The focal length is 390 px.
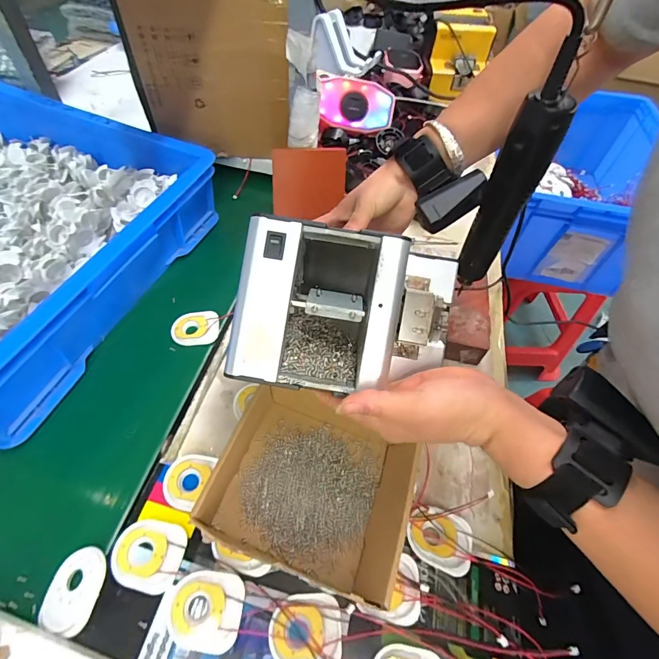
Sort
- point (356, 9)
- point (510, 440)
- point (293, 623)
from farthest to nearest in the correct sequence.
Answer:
point (356, 9) → point (293, 623) → point (510, 440)

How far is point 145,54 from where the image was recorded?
1.709ft

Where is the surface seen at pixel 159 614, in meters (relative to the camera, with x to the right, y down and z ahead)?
(-0.138, 0.226, 0.339)

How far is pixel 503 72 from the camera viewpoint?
310mm

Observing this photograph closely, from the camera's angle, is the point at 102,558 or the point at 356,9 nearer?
the point at 102,558

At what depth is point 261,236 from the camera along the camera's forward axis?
0.29 meters

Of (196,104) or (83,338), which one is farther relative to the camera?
(196,104)

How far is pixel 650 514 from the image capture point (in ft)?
0.77

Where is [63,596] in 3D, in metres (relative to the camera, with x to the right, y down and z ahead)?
(-0.219, 0.215, 0.341)

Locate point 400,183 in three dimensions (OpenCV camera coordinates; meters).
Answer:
(0.070, -0.149, 0.375)

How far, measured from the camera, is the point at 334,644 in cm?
33.7

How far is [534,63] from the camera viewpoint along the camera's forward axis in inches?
11.76

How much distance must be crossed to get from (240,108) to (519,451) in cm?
59.8

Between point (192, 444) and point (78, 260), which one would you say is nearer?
point (192, 444)

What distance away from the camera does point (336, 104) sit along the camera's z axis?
665mm

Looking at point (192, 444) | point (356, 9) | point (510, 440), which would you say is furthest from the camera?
point (356, 9)

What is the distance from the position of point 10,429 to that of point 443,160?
0.51 metres

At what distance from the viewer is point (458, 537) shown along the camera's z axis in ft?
1.24

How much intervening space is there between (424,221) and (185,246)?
37.0 centimetres

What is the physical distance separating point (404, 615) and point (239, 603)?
0.447 feet

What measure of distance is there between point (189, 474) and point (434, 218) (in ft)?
1.13

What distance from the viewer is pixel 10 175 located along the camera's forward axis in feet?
1.95

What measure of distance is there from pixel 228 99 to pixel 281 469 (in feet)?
1.76
